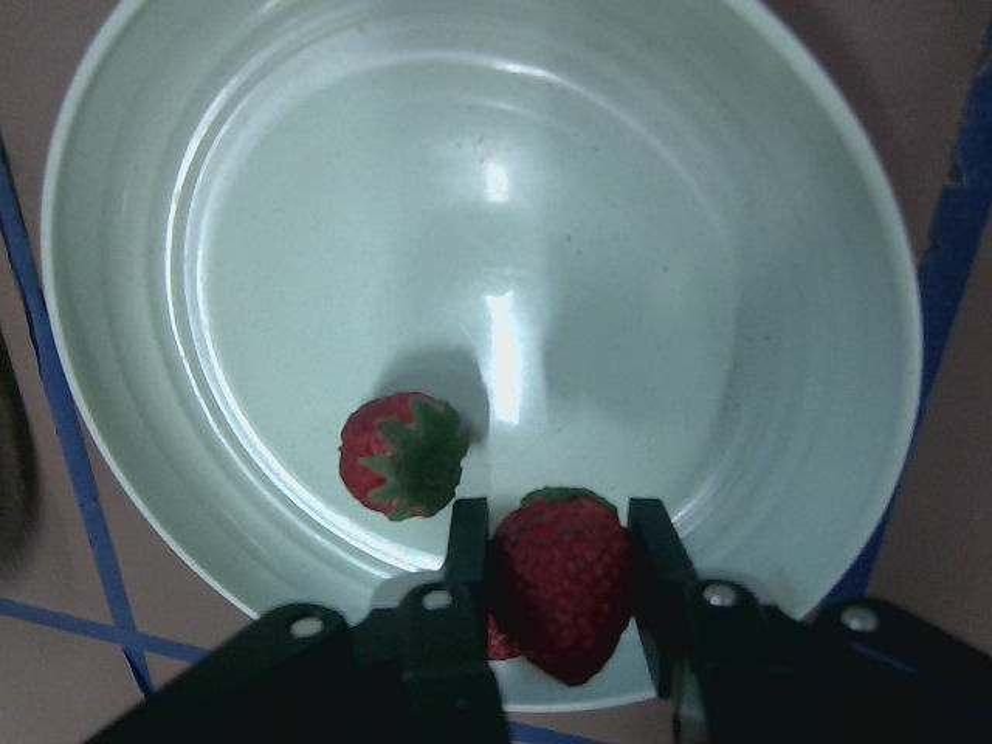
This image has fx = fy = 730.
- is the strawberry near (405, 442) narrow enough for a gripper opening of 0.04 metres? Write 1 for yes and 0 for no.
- 1
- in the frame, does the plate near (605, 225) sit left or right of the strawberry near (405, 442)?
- Right.
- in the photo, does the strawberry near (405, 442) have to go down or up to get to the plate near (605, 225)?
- Up.
